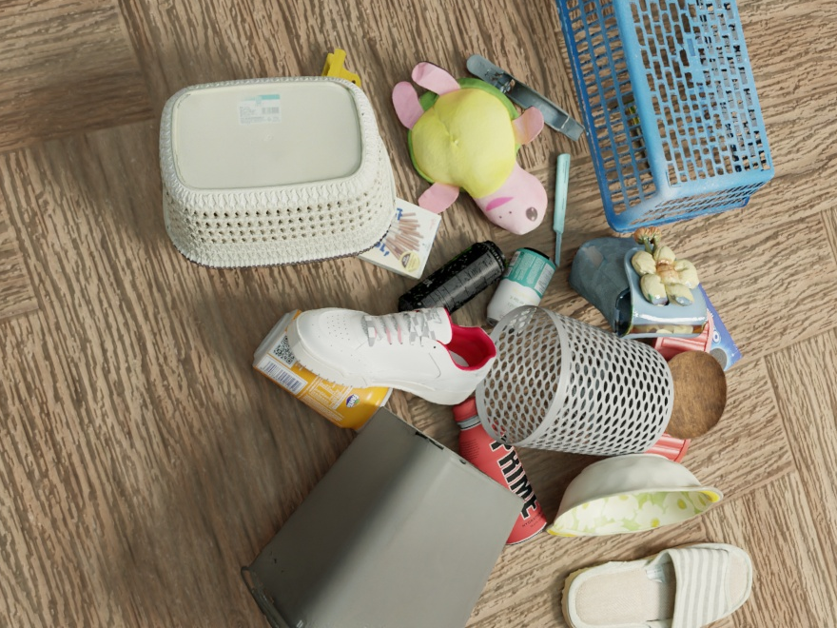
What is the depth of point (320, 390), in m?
0.925
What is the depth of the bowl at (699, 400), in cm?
108.6
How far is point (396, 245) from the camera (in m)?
1.008
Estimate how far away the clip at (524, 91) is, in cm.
104.0
